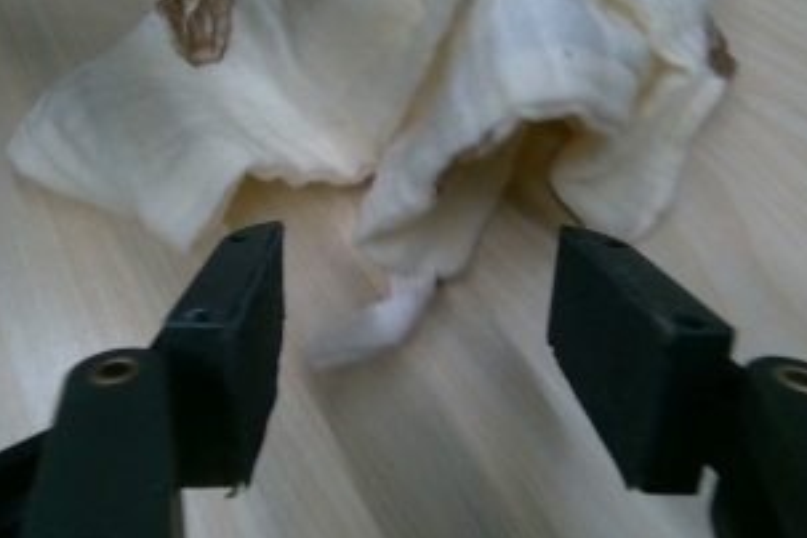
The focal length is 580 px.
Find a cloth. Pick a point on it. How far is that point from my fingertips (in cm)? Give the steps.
Where the fingertips would meet: at (407, 257), depth ≈ 11.2 cm
Cloth: at (422, 27), depth ≈ 9.6 cm
Forward = object depth − fingertip depth = 9.6 − 11.2 = -1.6 cm
Right of the fingertips ≈ 0.1 cm
Down from the fingertips ≈ -3.9 cm
Straight-line distance = √(forward² + right² + down²) = √((-1.6)² + 0.1² + (-3.9)²) = 4.2 cm
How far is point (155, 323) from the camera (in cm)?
13.0
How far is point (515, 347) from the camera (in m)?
0.121
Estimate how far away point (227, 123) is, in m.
0.112
